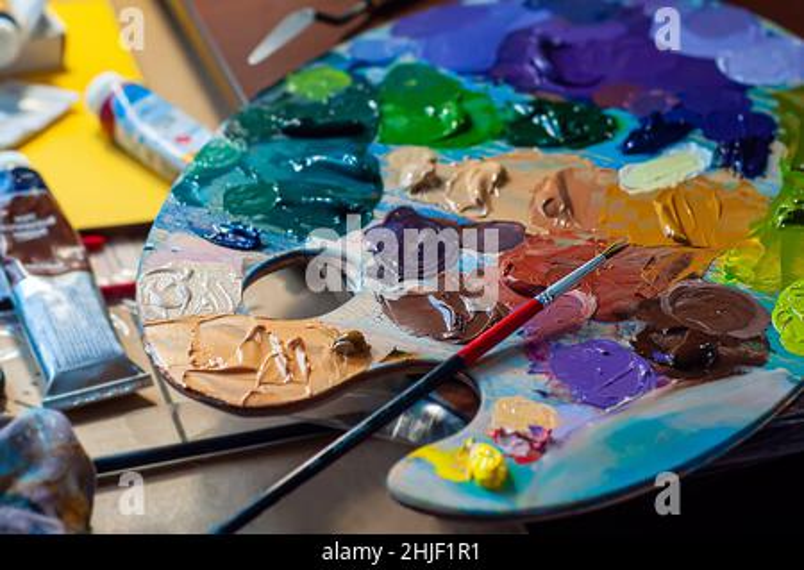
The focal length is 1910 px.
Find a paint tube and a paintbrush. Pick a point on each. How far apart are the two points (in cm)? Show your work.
Paint tube: at (145, 124), depth ~ 92.4 cm
Paintbrush: at (417, 392), depth ~ 69.4 cm
Offset across the image ~ 17.4 cm
Depth offset = 92.4 - 69.4 = 23.0 cm
Distance = sqrt(offset across the image**2 + depth offset**2) = sqrt(17.4**2 + 23.0**2) = 28.8 cm
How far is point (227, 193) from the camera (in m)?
0.807
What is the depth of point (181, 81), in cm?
99.7
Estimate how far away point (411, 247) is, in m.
0.780
